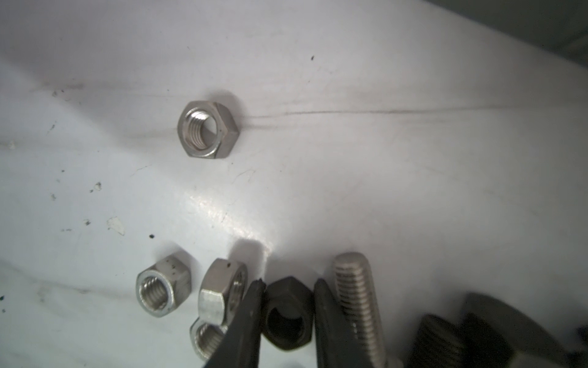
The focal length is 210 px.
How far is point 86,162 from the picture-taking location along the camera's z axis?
122 mm

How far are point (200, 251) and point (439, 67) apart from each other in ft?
0.44

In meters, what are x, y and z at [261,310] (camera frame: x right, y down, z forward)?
(-0.011, 0.055, 0.088)

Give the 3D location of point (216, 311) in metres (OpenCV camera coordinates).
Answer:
(-0.029, 0.053, 0.085)

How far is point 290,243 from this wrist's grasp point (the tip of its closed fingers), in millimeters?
20

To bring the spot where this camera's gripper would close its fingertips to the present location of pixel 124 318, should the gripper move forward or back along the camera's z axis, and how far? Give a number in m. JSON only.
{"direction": "forward", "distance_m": 0.031}

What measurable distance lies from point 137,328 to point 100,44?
0.15 meters

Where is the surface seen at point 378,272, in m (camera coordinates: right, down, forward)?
(0.041, 0.041, 0.091)

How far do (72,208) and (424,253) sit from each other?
0.20 metres

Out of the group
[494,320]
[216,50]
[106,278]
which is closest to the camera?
[494,320]

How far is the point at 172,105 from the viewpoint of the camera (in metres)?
0.11

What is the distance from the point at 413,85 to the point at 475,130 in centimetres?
2.8

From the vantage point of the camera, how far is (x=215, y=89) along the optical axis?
0.10 m

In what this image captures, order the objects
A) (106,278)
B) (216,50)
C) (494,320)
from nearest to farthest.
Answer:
(494,320), (216,50), (106,278)

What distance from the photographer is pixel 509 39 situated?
0.07 meters

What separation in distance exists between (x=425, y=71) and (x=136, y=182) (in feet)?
0.49

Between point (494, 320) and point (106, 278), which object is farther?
point (106, 278)

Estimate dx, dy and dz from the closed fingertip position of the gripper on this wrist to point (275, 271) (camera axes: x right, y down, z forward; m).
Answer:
(-0.005, -0.005, 0.008)

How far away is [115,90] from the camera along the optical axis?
0.371ft

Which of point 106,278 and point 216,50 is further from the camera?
point 106,278

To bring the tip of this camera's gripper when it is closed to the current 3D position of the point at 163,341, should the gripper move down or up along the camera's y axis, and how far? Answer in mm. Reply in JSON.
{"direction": "down", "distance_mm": 41}

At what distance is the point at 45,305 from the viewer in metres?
0.14

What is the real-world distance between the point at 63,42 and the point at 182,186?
0.354 ft

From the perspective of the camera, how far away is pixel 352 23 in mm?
85

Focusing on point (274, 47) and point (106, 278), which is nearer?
point (274, 47)

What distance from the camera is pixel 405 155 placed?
0.09 m

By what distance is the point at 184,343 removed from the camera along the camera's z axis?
11.7 cm
